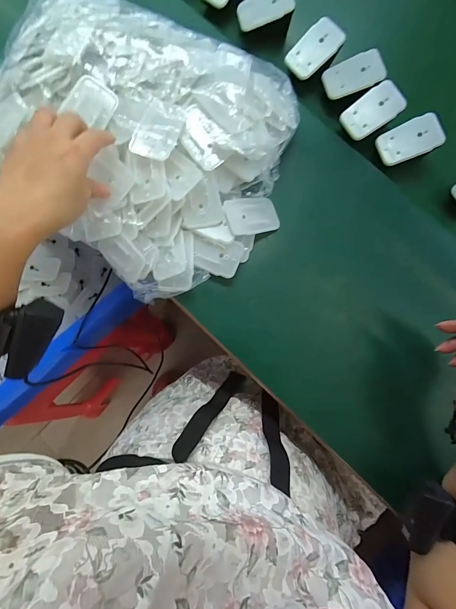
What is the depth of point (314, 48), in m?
0.40
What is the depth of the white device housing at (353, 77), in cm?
39.5
